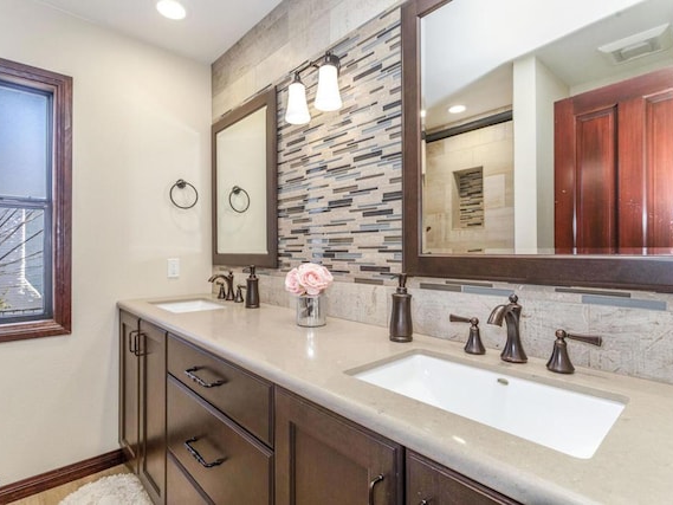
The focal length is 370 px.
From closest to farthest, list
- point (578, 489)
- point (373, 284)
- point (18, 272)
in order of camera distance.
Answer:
point (578, 489) < point (373, 284) < point (18, 272)

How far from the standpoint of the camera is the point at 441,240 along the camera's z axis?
1.23 metres

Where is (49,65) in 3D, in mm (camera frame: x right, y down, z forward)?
(-1489, -968, 1865)

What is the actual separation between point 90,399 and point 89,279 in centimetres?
65

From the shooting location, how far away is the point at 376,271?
56.5 inches

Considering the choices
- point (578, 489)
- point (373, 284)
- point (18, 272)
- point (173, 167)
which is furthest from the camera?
point (173, 167)

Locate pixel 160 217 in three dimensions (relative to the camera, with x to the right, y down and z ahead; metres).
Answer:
(-1.10, -0.22, 2.25)

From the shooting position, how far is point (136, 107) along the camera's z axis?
216cm

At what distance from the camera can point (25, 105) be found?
184cm

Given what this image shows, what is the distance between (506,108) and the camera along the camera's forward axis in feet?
3.62

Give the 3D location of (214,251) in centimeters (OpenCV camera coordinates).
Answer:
(-82, -1, 245)

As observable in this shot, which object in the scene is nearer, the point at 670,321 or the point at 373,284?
the point at 670,321

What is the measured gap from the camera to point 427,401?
1.05 meters

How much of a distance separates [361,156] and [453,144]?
392 millimetres

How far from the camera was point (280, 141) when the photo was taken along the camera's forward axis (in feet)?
6.28

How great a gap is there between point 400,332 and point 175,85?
215cm

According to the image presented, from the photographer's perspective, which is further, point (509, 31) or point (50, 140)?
point (50, 140)

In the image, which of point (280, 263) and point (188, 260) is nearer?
point (280, 263)

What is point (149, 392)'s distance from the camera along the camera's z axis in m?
1.68

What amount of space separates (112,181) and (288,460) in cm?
189

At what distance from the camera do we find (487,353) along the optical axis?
109cm

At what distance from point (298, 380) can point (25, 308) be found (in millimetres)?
1803

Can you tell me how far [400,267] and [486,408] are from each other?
0.54 metres
